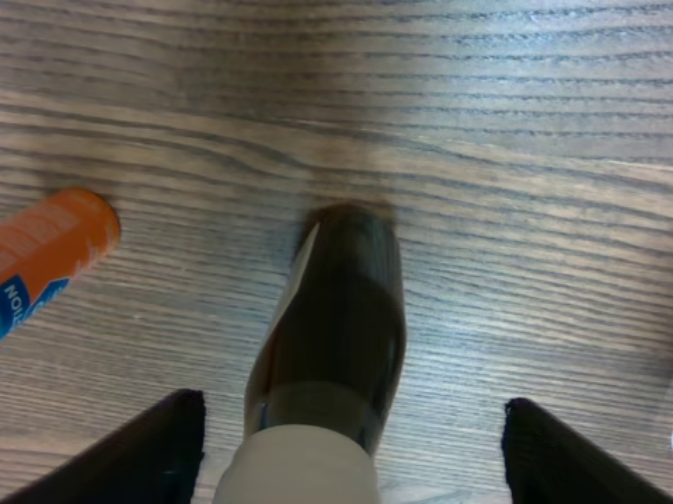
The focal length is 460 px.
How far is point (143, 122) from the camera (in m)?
0.15
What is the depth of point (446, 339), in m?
0.18
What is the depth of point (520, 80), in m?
0.14
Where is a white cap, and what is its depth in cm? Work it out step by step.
Position in the image: (302, 464)
Opposite edges: (230, 464), (373, 464)
Size in the image = 373 - 230 = 143 px
Physical size ≈ 2.4 cm
Depth = focal length * physical size / size in the image = 460 * 2.4 / 143 = 7.7 cm
